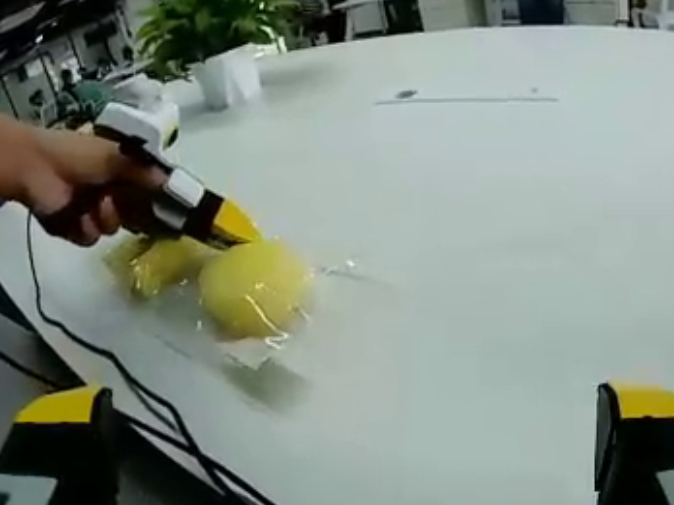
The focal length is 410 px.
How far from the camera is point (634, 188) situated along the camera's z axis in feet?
0.991

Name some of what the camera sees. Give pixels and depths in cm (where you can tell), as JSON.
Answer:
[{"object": "round yellow block", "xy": [252, 287], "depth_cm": 27.9}, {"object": "black cable", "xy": [142, 387]}, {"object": "potted plant", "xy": [217, 28], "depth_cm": 74.0}]

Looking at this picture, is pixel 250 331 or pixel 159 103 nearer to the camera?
pixel 250 331

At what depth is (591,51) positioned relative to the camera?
63.1 cm

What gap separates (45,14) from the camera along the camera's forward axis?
14.228 feet

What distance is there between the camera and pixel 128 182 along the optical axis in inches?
12.35

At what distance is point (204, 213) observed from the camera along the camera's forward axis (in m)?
0.331

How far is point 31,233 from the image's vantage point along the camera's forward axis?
2.111 ft

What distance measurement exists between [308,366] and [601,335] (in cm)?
19.1

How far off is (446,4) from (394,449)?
130.47 inches

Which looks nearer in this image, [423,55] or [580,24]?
[423,55]

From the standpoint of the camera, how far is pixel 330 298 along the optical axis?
31.1 centimetres

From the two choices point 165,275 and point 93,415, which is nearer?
point 93,415

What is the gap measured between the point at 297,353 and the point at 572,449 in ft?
0.614

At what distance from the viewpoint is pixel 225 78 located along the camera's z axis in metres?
0.829

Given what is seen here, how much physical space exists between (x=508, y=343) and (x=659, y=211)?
0.636ft

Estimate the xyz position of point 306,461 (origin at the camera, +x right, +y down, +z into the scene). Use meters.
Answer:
(-0.018, 0.120, 0.211)

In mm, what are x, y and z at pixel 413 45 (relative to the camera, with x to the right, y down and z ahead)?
(194, -529, 936)
